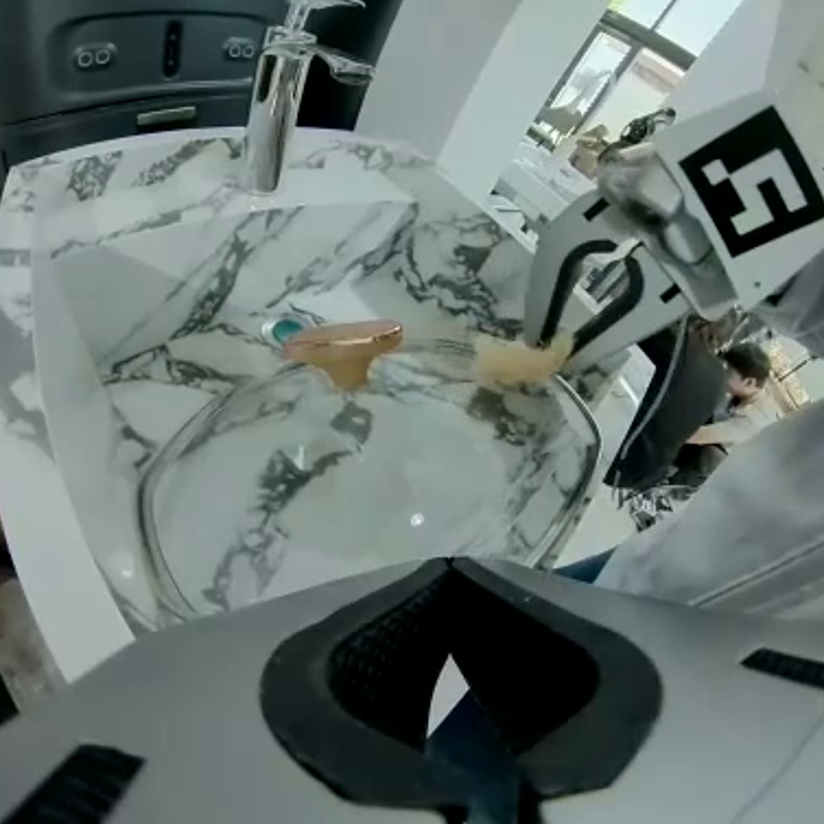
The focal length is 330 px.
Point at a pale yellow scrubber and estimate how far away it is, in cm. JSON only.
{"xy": [512, 363], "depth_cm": 19.8}
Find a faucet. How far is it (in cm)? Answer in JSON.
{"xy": [263, 134], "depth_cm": 22.3}
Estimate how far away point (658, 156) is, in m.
0.114
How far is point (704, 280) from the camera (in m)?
0.149
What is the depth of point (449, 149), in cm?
46.9
